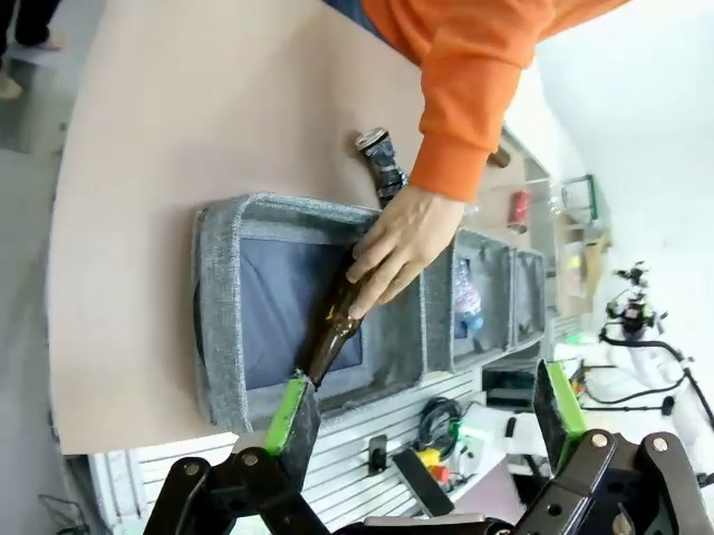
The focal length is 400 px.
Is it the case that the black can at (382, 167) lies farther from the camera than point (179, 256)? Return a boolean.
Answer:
true
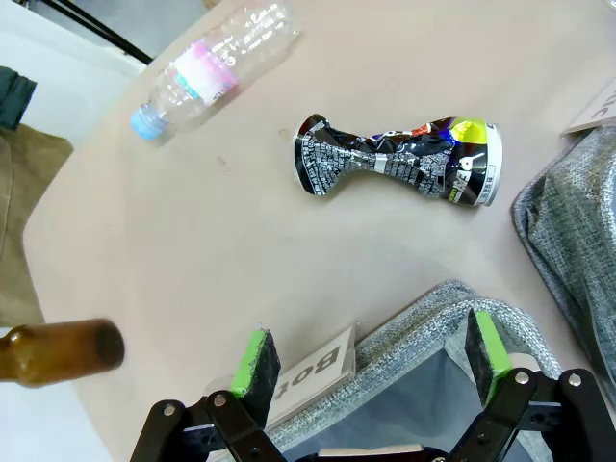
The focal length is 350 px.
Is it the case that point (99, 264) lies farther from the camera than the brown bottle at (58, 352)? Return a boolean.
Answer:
true
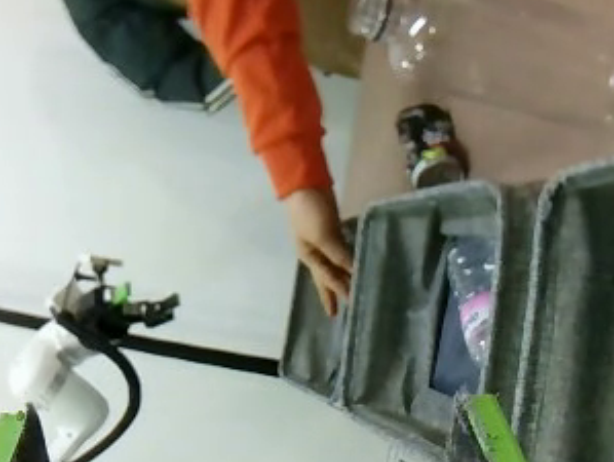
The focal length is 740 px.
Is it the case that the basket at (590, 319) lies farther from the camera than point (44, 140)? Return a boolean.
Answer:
false
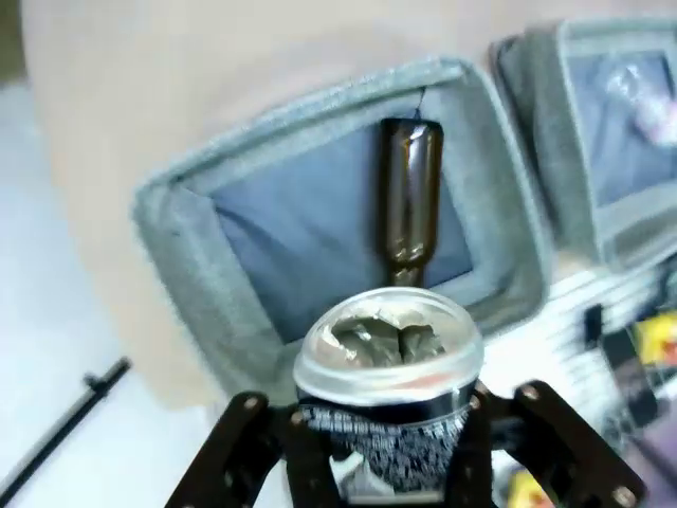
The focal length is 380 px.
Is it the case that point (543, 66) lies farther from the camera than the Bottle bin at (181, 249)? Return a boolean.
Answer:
false
